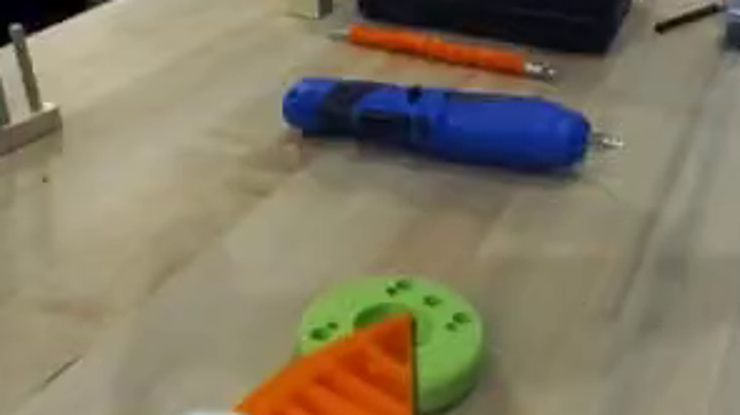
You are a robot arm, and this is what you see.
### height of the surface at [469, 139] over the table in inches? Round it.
1

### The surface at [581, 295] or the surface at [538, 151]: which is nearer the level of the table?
surface at [581, 295]

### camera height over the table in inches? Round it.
11

